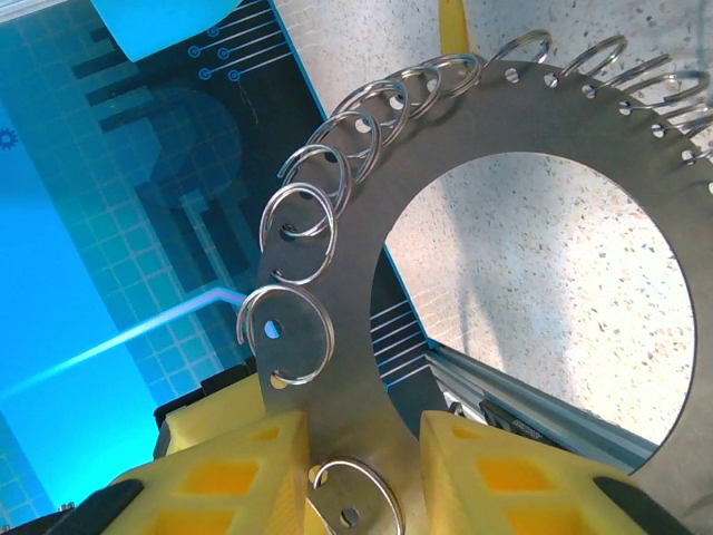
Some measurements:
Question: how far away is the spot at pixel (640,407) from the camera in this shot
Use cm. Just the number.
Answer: 23

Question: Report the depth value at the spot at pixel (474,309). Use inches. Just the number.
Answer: 16

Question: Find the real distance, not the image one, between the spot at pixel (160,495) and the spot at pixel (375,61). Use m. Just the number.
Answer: 0.36

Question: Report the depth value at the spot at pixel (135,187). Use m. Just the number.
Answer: 0.64

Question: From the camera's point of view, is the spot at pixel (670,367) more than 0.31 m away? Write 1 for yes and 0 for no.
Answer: 0

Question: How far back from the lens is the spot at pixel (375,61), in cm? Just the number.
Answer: 36

